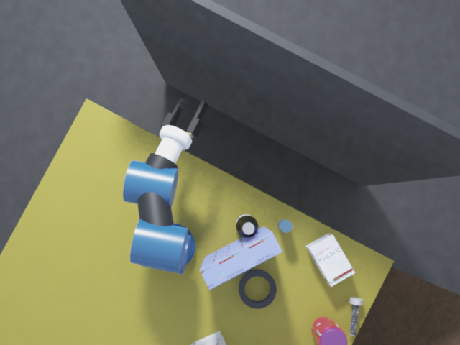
(1) Depth of the cylinder @ [284, 226] from the viewer? Report lengths in cm.
Solution: 137 cm
(2) Quick one: depth of the spot at [335, 222]? Report lengths in cm.
Solution: 230 cm
(3) Can you tell how far the bolt @ [354, 314] is from the camera? Report lengths in cm.
Solution: 141 cm
(4) Does the box @ [330, 259] fall at a range of less than 200 cm from the camera? (Y/N)
Solution: Y
(5) Checking: how far is the spot at [210, 127] from my camera right now? Report lengths in cm.
Solution: 233 cm
(6) Say which is more distant from the camera: the spot at [259, 229] or the spot at [363, 92].
Solution: the spot at [259, 229]
